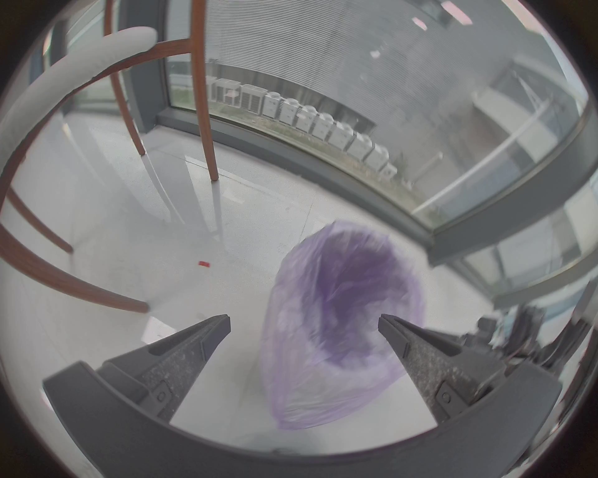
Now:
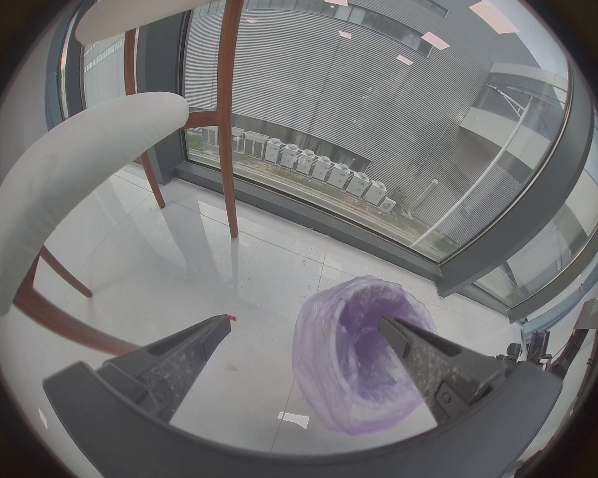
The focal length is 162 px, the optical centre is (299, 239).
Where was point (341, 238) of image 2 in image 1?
[331, 189]
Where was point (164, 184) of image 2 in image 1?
[146, 132]
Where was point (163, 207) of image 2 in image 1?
[143, 155]
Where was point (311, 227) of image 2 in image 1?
[299, 174]
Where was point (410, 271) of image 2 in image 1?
[402, 233]
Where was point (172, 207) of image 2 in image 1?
[153, 154]
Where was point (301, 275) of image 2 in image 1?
[283, 222]
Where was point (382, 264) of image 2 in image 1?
[373, 221]
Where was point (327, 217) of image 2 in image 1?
[318, 165]
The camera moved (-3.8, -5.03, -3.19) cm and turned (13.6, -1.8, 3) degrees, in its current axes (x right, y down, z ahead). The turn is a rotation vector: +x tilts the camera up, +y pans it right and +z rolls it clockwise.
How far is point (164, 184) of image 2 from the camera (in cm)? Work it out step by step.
Same point in image 1: (146, 132)
Lens distortion: too large to triangulate
Depth ≈ 58.3 cm
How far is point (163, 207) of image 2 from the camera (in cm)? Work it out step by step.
Same point in image 1: (143, 155)
Lens distortion: too large to triangulate
Depth ≈ 52.2 cm
